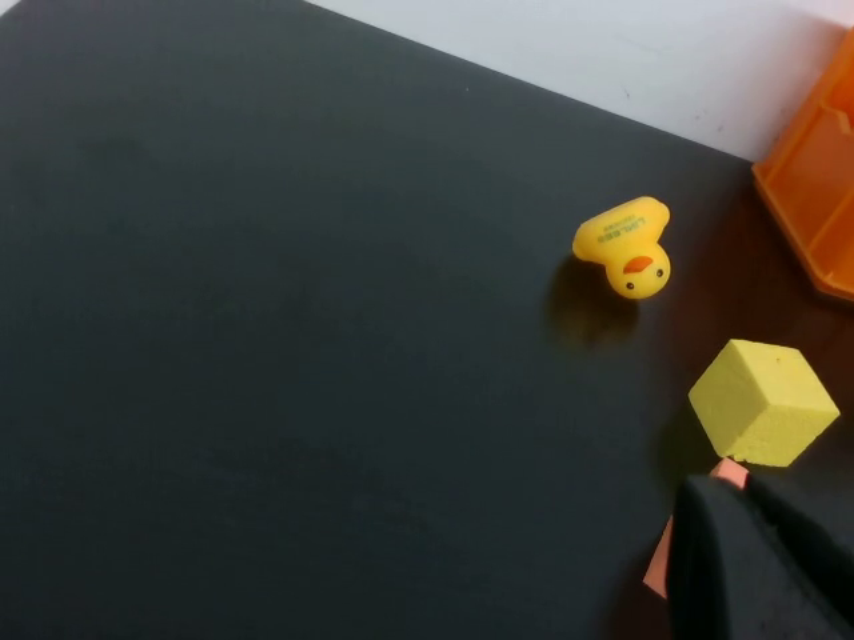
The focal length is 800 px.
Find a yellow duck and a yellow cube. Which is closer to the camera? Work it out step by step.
Yellow duck: pixel (618, 239), depth ~ 38.6 cm
Yellow cube: pixel (761, 400), depth ~ 31.6 cm
Depths: 31.6 < 38.6
Closer to the camera: yellow cube
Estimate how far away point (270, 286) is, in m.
0.323
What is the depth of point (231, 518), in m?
0.239
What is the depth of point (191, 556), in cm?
22.6
